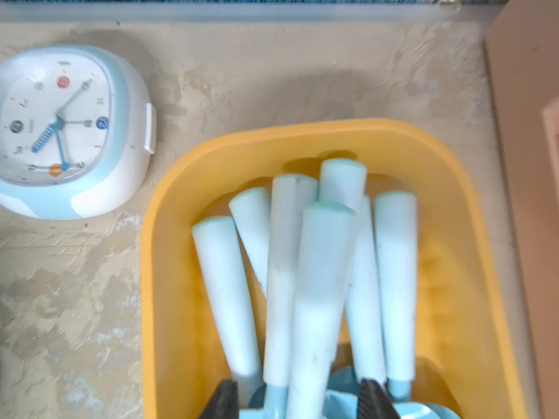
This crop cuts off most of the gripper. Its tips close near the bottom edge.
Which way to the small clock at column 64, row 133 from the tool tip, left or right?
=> left
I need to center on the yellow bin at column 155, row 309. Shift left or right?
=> left
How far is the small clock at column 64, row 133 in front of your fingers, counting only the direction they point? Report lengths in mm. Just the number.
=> 144
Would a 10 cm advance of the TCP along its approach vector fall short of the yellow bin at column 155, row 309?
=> no
